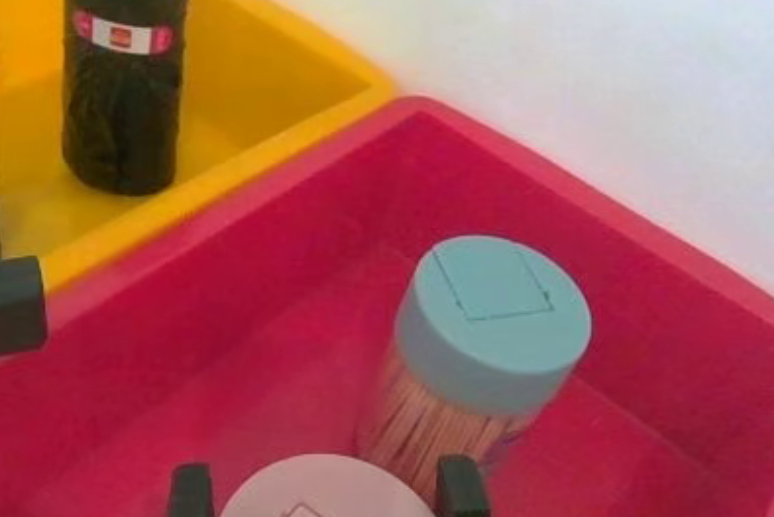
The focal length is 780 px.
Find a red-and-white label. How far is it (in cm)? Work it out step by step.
Position in the image: (134, 40)
Edge pixels: (75, 27), (170, 45)
Span in pixels = √((170 − 75)² + (45 − 27)²) = 97 px
True span ≈ 3.3 cm
Depth = focal length × true span ÷ span in pixels = 780 × 3.3 ÷ 97 = 26.5 cm
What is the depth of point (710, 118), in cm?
23.8
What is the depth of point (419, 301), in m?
0.197
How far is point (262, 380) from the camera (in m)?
0.267
